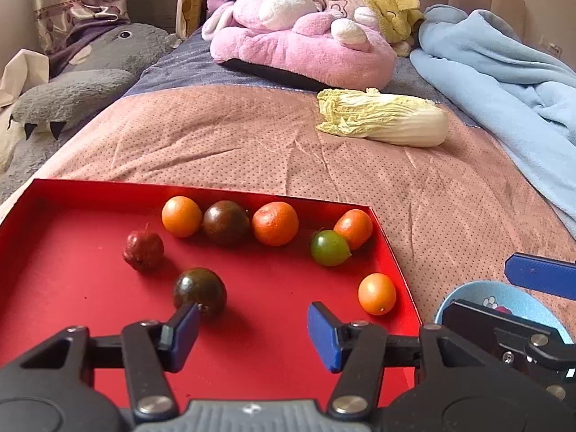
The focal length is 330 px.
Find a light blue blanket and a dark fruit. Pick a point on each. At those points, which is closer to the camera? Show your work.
Light blue blanket: at (517, 100), depth: about 47.0 cm
Dark fruit: at (200, 291), depth: about 21.1 cm
Depths: 21.1 < 47.0
Closer: dark fruit
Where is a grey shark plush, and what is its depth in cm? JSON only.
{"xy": [69, 96], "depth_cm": 66.6}
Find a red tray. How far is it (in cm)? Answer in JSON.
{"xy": [69, 311], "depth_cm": 21.3}
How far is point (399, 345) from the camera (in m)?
0.093
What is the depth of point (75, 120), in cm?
68.7
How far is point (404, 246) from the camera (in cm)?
31.6
